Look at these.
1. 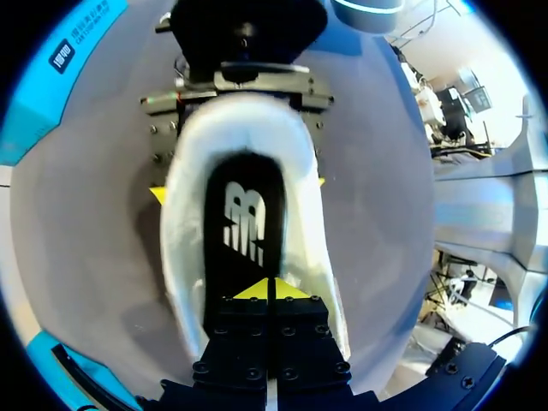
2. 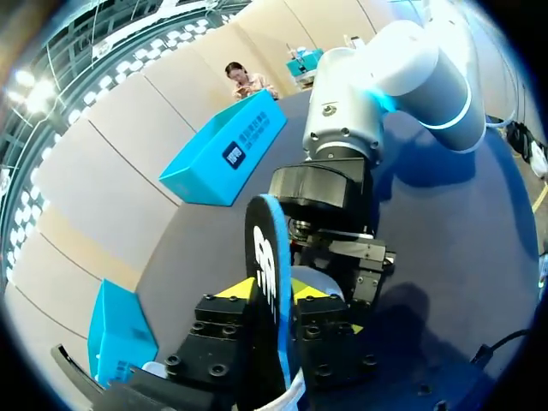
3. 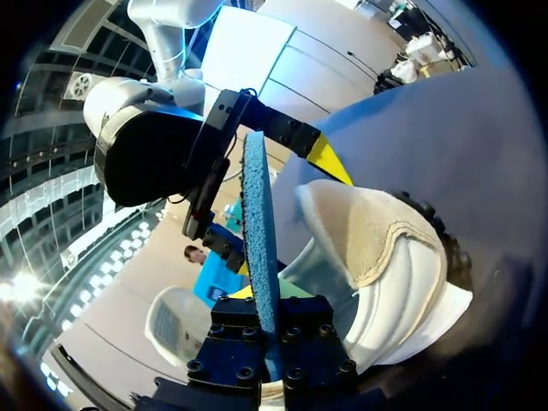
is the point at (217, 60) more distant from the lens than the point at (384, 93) yes
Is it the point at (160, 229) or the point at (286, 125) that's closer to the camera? the point at (286, 125)
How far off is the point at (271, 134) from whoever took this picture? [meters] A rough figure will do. 0.11m
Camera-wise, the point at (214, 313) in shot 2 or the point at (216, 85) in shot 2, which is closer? the point at (214, 313) in shot 2
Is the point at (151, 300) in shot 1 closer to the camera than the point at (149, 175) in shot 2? yes
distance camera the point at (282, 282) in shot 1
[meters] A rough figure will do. 0.11m
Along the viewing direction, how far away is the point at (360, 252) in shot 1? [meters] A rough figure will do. 0.20m
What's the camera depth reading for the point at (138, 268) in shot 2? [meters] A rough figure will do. 1.37m
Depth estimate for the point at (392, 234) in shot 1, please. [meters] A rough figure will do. 0.21m
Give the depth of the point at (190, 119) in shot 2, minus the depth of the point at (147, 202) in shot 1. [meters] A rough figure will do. 1.62m
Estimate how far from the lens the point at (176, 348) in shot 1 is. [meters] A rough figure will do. 0.15m
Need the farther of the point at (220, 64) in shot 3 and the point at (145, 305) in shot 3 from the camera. the point at (145, 305) in shot 3
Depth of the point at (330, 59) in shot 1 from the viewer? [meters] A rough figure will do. 0.18m
